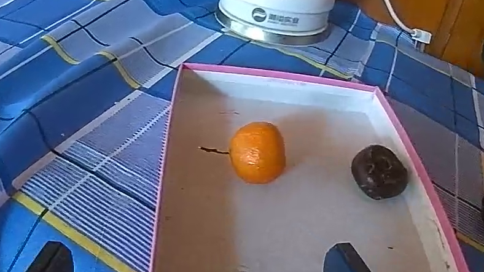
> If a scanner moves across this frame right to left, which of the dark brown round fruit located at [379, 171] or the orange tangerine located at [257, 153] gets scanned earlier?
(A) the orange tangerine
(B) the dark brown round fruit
B
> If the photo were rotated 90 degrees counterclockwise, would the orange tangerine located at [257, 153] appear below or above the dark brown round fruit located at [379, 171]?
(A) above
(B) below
B
